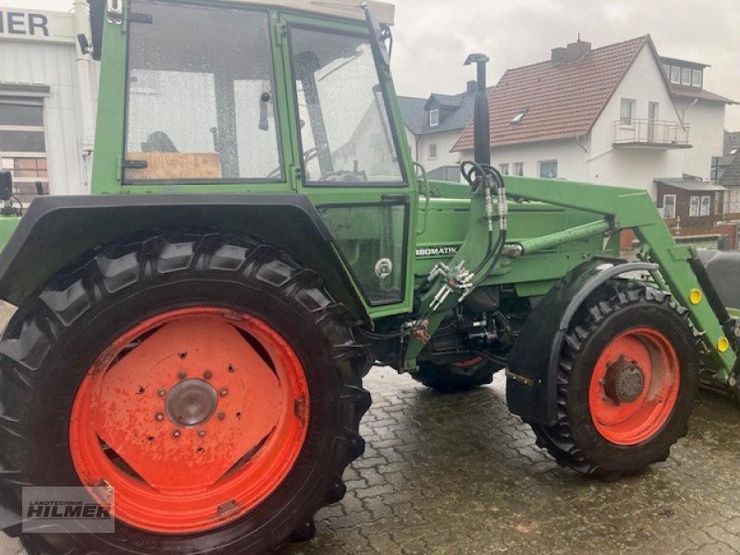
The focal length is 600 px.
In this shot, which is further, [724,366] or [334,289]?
[724,366]

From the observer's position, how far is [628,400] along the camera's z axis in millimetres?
3131

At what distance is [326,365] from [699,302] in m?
2.44

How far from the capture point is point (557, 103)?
24578 millimetres

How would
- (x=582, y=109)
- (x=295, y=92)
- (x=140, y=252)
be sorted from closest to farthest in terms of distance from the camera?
(x=140, y=252), (x=295, y=92), (x=582, y=109)

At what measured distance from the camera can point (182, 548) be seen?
2182 mm

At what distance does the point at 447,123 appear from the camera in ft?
109

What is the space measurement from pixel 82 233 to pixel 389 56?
152 cm

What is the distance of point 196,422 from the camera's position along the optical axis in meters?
2.35

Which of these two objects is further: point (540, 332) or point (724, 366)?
point (724, 366)

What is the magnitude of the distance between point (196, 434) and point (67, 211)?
3.18 ft

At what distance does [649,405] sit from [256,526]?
2.22 m

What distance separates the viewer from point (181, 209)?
2.17 m

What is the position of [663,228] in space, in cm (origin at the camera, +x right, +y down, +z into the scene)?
(173, -29, 351)

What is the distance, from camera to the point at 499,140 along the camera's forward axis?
25.3m

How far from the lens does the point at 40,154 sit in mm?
8133

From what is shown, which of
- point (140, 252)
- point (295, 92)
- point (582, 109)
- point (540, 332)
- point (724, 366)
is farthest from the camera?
point (582, 109)

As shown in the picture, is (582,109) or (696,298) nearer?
(696,298)

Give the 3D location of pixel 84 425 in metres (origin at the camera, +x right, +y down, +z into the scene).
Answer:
(-1.03, 0.54, 2.16)

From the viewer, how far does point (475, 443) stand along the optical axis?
357 centimetres

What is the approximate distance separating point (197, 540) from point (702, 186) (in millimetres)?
28860

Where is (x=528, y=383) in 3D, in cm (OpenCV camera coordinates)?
(80, 53, 300)

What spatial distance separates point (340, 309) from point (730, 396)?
3080 mm
